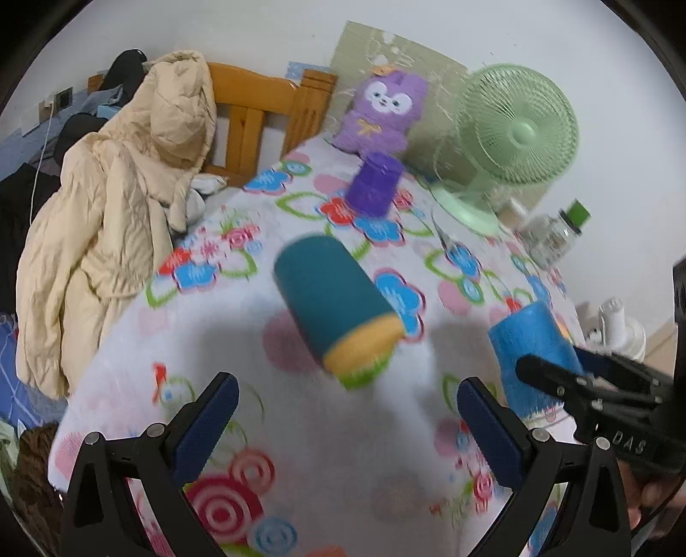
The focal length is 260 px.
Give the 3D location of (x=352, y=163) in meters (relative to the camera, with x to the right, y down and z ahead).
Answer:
(0.012, -0.252, 0.446)

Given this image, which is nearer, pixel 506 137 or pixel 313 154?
pixel 506 137

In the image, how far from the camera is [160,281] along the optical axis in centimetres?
19.2

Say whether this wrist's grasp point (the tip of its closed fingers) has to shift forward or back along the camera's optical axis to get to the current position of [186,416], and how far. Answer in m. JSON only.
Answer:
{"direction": "back", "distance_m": 0.059}

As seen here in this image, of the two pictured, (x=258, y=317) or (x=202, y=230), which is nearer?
(x=258, y=317)

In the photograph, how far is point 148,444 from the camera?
5.4cm

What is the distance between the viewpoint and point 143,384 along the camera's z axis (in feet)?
0.46

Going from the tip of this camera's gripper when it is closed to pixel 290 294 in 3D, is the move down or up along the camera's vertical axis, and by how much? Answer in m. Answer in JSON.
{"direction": "up", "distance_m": 0.038}

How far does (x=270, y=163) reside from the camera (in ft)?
1.98

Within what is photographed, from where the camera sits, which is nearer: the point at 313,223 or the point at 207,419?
the point at 207,419

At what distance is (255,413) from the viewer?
0.16 meters

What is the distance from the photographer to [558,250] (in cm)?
44.4

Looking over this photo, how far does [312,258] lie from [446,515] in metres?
0.24

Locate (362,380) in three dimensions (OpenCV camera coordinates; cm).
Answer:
(1.3, 6.6, 20.5)

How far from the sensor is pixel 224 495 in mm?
120

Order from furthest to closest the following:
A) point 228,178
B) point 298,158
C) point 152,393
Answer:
point 228,178 > point 298,158 > point 152,393

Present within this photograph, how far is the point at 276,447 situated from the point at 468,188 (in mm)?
536

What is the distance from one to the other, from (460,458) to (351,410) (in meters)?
0.11

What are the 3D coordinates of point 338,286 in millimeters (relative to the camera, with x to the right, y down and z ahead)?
(-5, -8, 183)

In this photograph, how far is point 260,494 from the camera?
129 millimetres

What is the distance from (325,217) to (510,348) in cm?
25.2

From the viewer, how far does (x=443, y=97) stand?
411mm

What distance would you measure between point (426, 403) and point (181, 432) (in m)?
0.20

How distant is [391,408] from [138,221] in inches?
14.53

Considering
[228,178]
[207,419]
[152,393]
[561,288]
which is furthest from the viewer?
[228,178]

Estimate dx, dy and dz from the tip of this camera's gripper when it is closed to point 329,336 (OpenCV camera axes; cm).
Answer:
(-1.0, -1.0, 3.9)

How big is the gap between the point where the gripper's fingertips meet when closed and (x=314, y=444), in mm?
77
